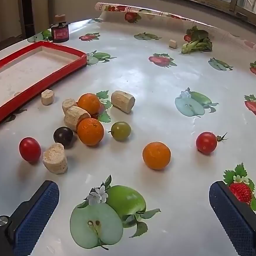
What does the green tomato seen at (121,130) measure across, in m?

Somewhere near 0.027 m.

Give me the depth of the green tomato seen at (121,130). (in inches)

Its depth is about 9.6 in.

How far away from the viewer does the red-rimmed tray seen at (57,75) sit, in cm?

Depth: 32.2 cm.

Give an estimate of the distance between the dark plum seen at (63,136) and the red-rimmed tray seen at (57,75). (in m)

I'd say 0.161 m.

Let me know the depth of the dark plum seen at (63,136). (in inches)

I'd estimate 8.9 in.

